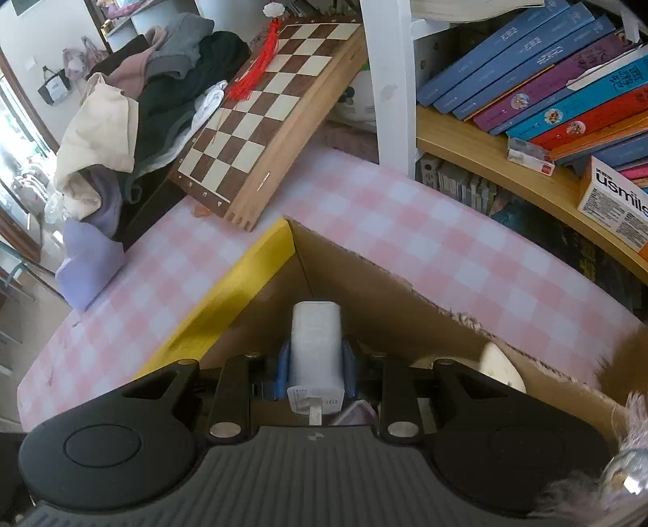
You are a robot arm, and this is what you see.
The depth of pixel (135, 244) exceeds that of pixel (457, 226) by 3 inches.
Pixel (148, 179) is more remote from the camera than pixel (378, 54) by 5 inches.
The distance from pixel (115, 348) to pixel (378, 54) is 16 inches.
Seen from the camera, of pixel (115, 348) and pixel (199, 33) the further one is pixel (199, 33).
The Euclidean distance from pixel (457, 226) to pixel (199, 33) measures 18 inches.
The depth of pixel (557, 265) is 9 inches.
